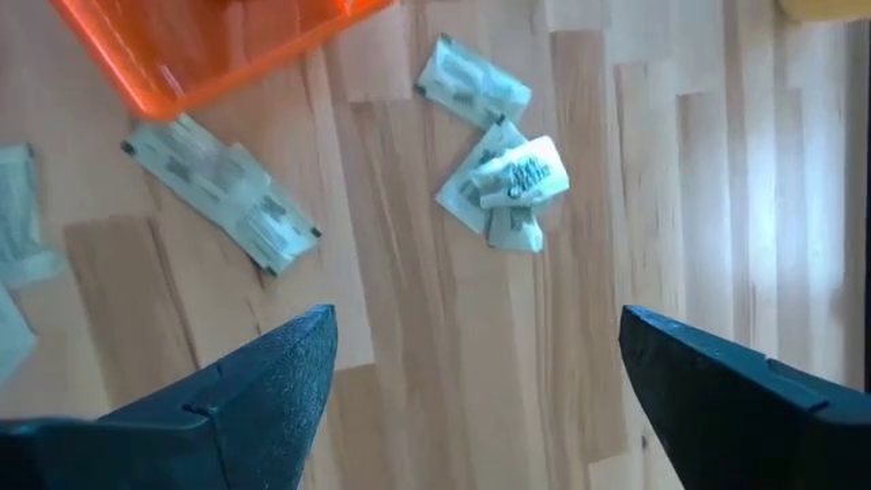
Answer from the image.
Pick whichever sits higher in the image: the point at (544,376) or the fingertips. The fingertips
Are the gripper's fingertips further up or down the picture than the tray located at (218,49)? Down
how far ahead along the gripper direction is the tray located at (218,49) Roughly 0.134 m
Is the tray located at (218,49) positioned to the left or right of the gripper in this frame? Left
